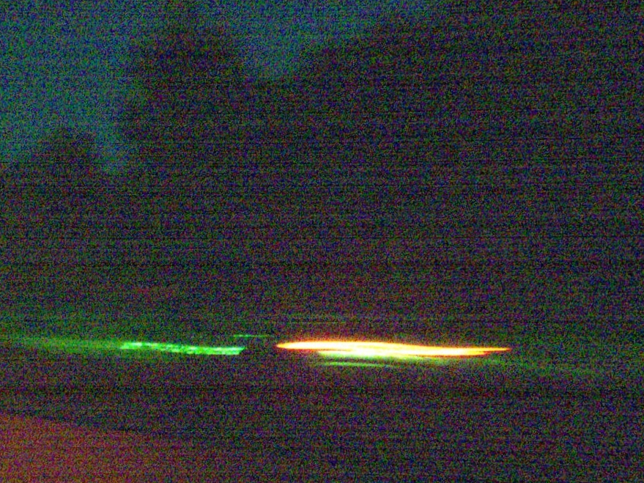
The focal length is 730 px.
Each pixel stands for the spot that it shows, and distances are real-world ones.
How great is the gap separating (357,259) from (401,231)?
208 cm

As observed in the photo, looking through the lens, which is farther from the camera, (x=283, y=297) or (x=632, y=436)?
(x=283, y=297)

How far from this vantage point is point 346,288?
2930cm

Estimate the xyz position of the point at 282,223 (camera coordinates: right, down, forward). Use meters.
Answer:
(-1.93, -0.79, 34.62)

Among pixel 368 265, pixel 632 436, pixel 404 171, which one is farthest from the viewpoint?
pixel 404 171

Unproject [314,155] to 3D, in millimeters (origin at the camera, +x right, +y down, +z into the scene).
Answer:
(-469, -3979, 35566)

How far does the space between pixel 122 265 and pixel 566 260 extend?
2421 centimetres

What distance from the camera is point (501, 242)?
2574cm

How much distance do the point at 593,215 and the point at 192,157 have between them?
2152 centimetres

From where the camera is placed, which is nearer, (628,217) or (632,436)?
(632,436)

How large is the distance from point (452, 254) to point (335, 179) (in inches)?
278

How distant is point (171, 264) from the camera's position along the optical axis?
121 feet

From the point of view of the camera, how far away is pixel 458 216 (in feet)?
97.8

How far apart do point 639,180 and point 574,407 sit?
22149 mm

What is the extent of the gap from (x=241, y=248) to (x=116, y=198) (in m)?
12.7

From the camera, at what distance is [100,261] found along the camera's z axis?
4013 cm

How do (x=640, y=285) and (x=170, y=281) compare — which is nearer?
(x=640, y=285)

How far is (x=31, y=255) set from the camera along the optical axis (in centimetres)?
4224

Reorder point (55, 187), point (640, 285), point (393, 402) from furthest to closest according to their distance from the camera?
1. point (55, 187)
2. point (640, 285)
3. point (393, 402)

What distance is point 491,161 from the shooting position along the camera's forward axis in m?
28.7

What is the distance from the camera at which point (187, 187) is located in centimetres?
4183

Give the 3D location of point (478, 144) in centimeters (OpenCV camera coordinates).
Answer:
(572, -354, 2966)

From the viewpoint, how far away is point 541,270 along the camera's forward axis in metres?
24.5
